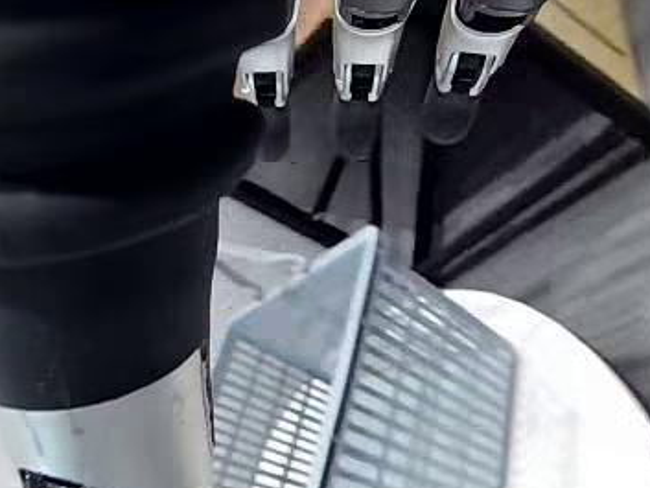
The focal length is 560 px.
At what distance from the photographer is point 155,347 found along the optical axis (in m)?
0.065

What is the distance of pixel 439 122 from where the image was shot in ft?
0.637

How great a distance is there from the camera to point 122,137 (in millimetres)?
53

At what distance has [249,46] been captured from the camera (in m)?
0.062

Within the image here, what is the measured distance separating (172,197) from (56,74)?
0.050ft

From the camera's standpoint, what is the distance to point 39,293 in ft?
0.185

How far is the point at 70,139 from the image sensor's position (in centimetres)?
5.0

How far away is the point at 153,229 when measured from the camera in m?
0.056

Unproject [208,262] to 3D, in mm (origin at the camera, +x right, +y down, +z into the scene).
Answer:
(-15, 2, 71)

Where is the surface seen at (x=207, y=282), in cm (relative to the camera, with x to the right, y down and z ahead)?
(-1.6, 0.5, 7.2)

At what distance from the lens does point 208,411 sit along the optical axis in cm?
8.3

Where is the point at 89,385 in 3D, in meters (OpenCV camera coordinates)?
(-0.028, 0.017, 0.064)

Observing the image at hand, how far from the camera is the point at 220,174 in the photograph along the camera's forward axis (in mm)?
60

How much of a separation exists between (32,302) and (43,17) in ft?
0.094
